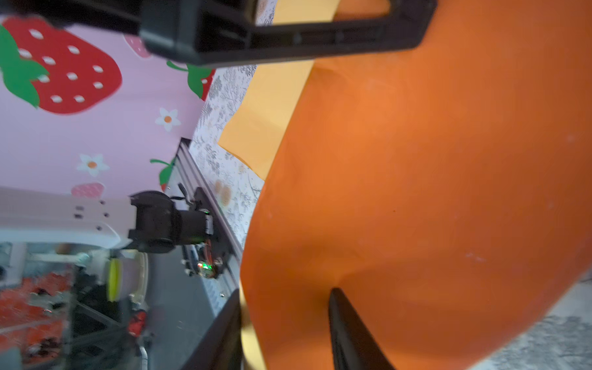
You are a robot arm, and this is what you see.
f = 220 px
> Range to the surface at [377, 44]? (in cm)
~7.3 centimeters
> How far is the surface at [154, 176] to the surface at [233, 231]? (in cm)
~41.8 centimeters
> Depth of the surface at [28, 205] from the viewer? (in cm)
~24.6 centimeters
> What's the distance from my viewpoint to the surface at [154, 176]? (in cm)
~65.3 centimeters
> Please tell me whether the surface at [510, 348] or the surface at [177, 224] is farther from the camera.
the surface at [177, 224]
